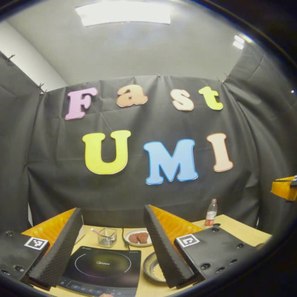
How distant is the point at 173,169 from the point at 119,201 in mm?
420

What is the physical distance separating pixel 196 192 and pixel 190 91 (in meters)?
0.965

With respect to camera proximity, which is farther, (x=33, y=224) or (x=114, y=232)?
(x=33, y=224)

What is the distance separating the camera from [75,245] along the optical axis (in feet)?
1.414

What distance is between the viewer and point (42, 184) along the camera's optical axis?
72.1 cm

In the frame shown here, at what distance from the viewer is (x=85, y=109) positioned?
3.184ft

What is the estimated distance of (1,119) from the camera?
44.5cm

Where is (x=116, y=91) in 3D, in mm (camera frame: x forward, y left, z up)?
(1053, 256, 582)

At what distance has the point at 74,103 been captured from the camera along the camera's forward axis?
38.45 inches

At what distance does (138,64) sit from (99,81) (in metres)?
1.453

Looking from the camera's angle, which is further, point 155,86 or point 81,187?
point 155,86

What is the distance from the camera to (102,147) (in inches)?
34.32

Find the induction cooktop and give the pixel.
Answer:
(101,266)

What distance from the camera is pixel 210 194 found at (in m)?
0.827

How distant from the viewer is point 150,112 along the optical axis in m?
0.990

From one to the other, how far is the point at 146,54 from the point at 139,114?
1.810m

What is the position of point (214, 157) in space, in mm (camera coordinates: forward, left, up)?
(911, -510, -70)

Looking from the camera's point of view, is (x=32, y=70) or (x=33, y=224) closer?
(x=33, y=224)
